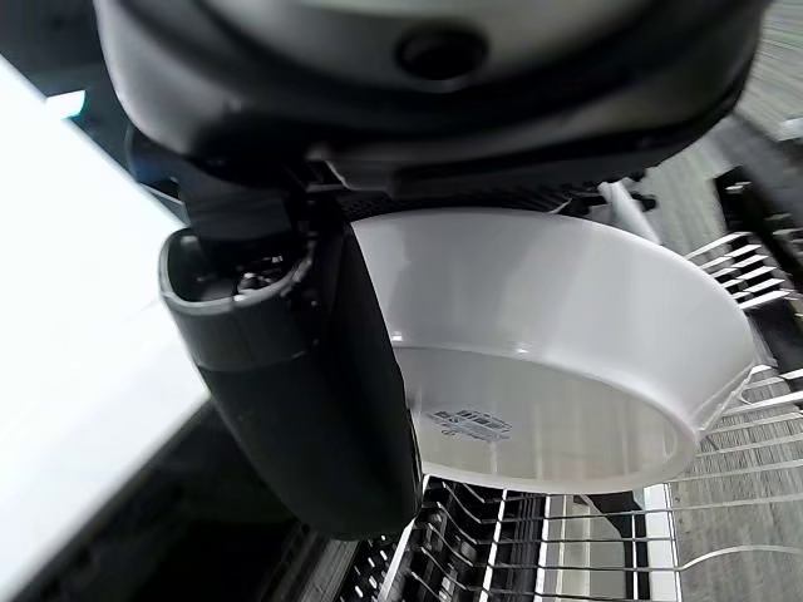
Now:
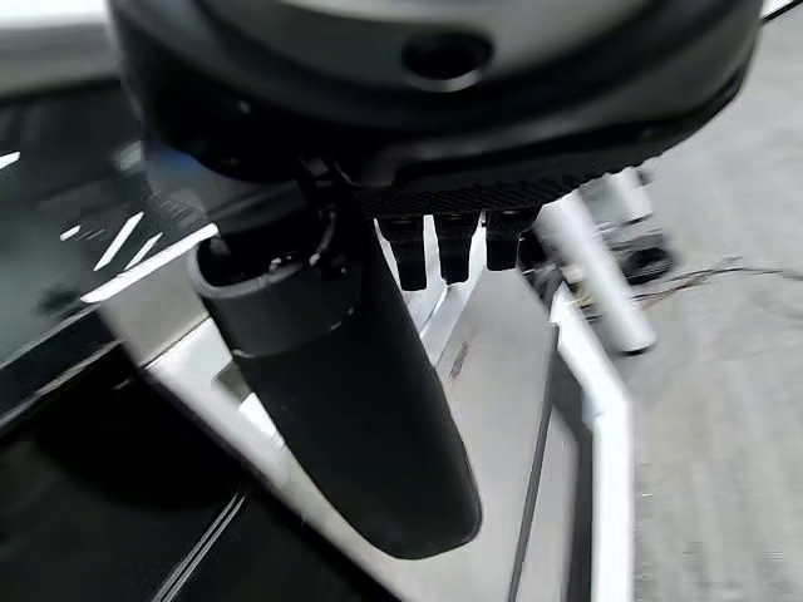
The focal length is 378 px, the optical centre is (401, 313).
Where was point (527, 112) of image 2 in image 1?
on the gripper
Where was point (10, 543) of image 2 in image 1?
out of view
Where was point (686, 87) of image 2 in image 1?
on the gripper
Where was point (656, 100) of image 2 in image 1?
on the gripper
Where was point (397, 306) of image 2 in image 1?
on the gripper
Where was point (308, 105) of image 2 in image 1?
on the gripper
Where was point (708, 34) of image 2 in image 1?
on the gripper
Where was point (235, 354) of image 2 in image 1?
on the gripper
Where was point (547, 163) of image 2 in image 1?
on the gripper
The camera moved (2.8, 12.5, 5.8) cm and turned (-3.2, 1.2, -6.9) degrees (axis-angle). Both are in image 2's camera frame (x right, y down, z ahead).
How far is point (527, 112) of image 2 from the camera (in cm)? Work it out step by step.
In image 1: it moves with the camera, so can't triangulate
Depth by eye ≈ 4.8 cm
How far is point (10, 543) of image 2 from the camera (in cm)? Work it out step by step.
In image 1: out of view, so can't triangulate
Depth by eye ≈ 13.8 cm
